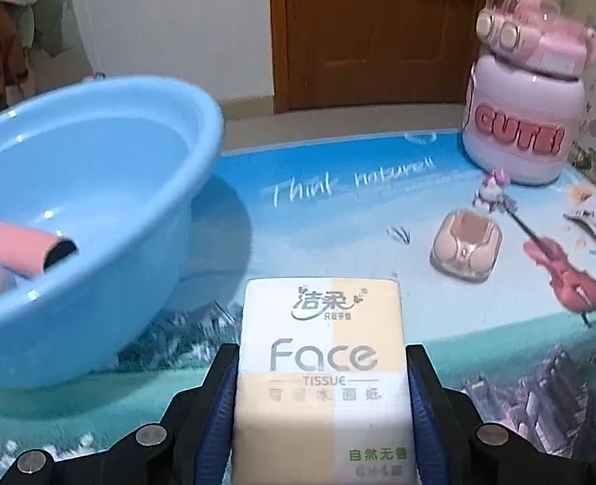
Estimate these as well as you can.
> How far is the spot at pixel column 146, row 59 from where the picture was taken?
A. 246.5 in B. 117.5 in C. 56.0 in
C.
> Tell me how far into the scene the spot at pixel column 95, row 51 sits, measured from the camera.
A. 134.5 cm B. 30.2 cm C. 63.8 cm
A.
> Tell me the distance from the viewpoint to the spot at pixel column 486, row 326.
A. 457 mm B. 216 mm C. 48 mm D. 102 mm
B.
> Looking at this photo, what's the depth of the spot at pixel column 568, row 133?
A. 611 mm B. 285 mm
B.
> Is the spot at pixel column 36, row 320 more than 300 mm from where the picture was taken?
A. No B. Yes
A.
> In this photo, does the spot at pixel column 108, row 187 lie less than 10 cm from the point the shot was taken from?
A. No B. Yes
A.
